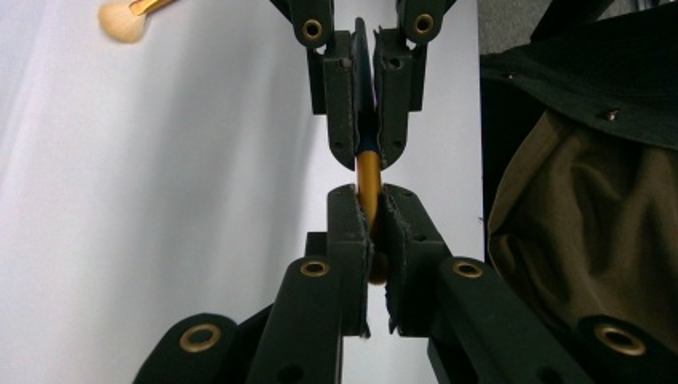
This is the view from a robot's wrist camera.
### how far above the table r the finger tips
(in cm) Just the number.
8.5

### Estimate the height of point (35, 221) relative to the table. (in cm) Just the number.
0.0

